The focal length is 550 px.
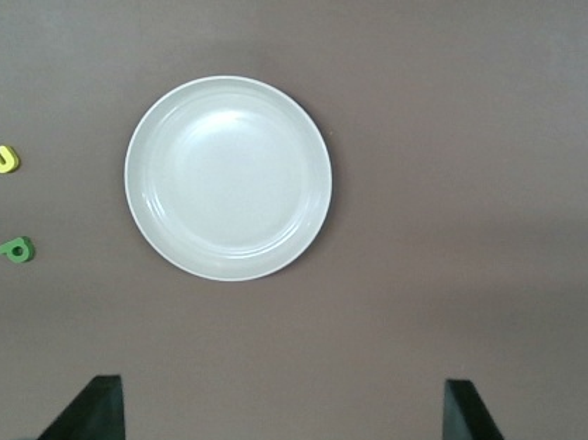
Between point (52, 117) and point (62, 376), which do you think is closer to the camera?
point (52, 117)

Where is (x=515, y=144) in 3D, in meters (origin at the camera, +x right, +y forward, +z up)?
(0.219, 0.523, 0.075)

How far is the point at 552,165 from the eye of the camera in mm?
525

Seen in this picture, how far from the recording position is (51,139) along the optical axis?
55.4 cm

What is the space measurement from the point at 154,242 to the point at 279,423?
0.785 feet

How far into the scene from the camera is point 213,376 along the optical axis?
59.5cm

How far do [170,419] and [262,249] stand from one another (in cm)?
22.0

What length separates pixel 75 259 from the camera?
0.579 m

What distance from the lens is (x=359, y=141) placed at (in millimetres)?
534

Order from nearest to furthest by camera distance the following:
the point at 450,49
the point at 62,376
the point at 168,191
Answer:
the point at 450,49, the point at 168,191, the point at 62,376

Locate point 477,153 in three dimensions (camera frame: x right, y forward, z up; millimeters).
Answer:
(182, 528, 66)

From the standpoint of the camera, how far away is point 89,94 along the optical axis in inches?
21.36

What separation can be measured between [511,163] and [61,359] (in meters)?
0.514

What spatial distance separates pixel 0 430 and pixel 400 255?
0.479 metres

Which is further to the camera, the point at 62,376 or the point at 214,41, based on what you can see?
the point at 62,376

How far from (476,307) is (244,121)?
30.3cm

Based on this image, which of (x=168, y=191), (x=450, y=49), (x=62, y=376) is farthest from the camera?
(x=62, y=376)

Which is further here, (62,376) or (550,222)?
(62,376)

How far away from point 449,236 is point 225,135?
0.806ft

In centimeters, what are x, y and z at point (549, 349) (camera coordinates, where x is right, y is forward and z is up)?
(26.8, 56.2, -13.6)

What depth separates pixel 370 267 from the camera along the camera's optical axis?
0.558m

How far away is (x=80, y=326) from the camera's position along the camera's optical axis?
59.4 cm

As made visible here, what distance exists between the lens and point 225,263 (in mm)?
556
